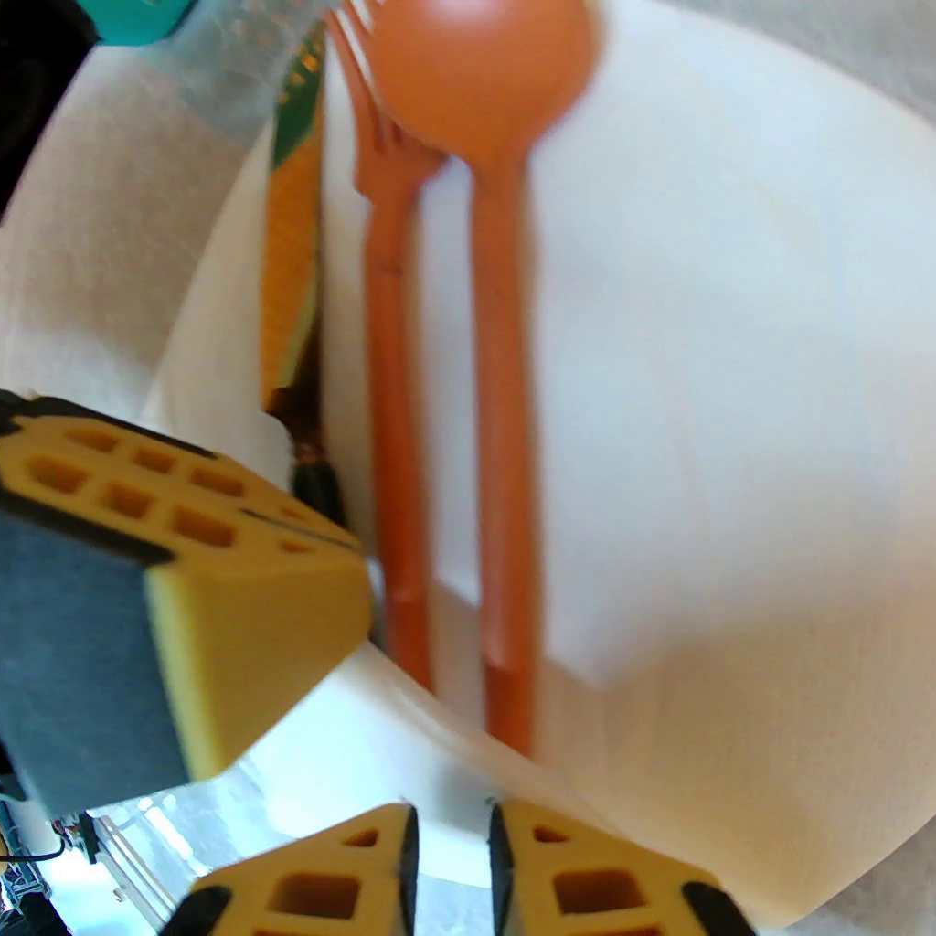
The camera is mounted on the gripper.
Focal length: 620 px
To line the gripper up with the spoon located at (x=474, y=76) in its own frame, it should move 0.3 centimeters right and 11.0 centimeters up.
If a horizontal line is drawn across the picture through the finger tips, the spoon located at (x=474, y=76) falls above it.
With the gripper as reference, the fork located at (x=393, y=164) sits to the left.
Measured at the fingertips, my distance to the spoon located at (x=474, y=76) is 12.0 centimeters.
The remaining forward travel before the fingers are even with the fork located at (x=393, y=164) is 6.2 centimeters.
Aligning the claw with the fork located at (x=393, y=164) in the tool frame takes 1.1 centimeters left and 9.4 centimeters up.
